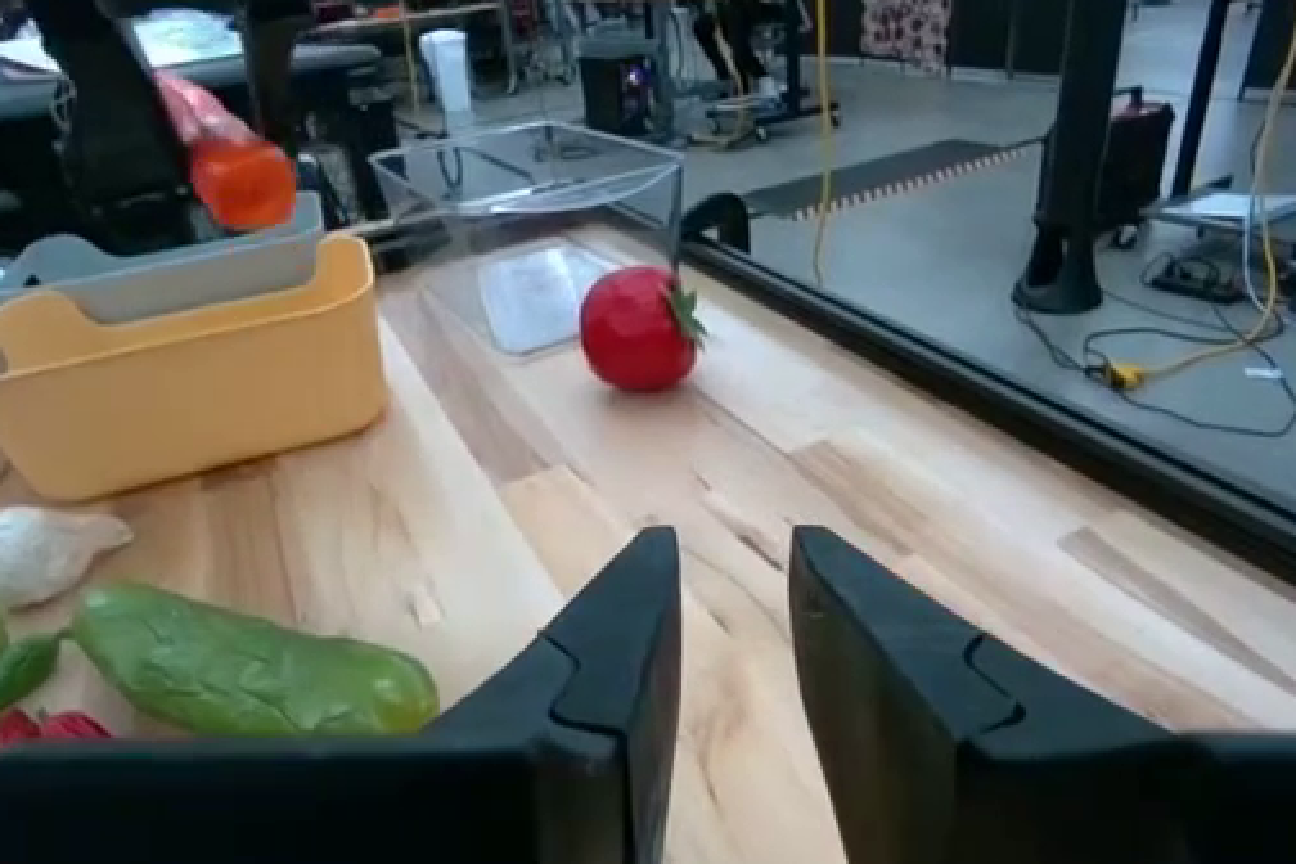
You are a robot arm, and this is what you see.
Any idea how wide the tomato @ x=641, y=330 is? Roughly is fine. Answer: 7 cm
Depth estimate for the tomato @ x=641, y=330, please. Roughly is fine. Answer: 45 cm
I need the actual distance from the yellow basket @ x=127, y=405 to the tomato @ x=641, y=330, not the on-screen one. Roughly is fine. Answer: 26 cm
